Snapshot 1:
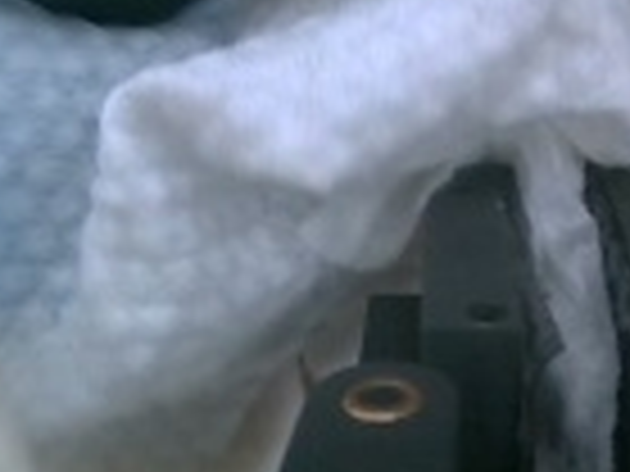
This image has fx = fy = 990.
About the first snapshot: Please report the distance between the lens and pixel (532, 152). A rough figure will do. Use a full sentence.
Pixel (532, 152) has a depth from the camera of 8 centimeters.
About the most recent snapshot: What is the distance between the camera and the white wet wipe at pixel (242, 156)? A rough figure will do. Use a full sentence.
The camera is separated from the white wet wipe at pixel (242, 156) by 8 centimeters.
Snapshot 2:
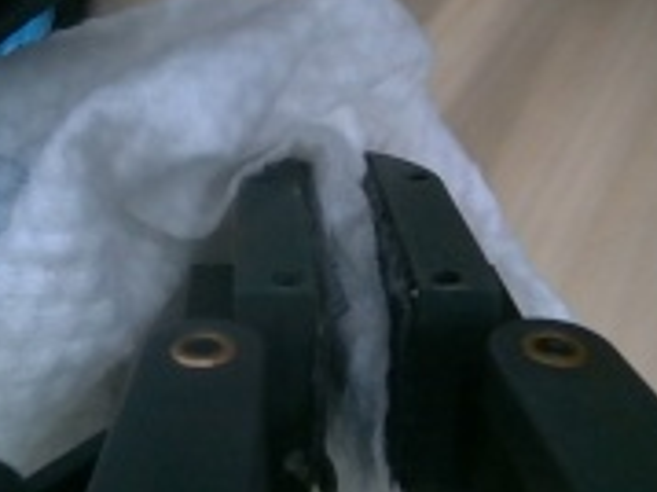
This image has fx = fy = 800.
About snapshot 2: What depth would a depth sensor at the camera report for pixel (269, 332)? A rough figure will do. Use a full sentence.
The scene depth at pixel (269, 332) is 7 centimeters.
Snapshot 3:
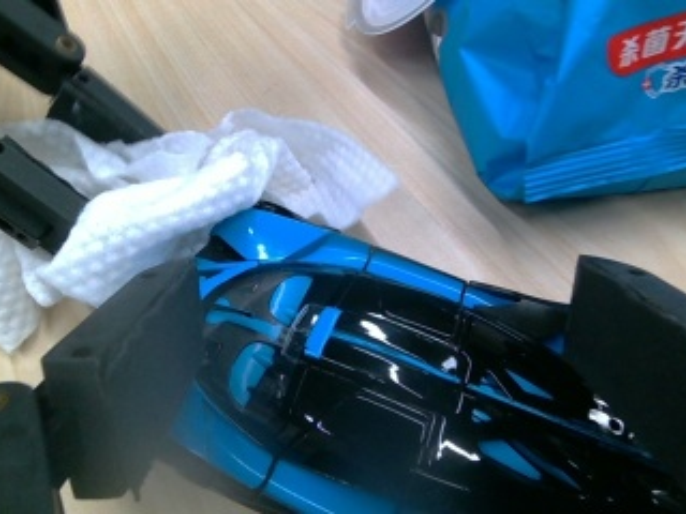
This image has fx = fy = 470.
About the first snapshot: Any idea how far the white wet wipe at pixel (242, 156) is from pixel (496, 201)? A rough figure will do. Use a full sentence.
As the crow flies, the white wet wipe at pixel (242, 156) to pixel (496, 201) is 2 centimeters.
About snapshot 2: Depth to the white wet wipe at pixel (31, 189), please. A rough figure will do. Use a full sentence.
The estimated depth of the white wet wipe at pixel (31, 189) from the camera is 8 centimeters.
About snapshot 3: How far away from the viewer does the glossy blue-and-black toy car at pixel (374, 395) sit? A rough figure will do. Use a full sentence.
The distance from the camera to the glossy blue-and-black toy car at pixel (374, 395) comes out to 9 centimeters.
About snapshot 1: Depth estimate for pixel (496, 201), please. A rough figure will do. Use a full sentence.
The scene depth at pixel (496, 201) is 8 centimeters.
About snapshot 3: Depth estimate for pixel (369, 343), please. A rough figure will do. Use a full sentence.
The distance between the lens and pixel (369, 343) is 9 centimeters.
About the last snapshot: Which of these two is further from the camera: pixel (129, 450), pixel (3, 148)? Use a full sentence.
Between pixel (3, 148) and pixel (129, 450), the one that lies farther from the camera is pixel (3, 148).
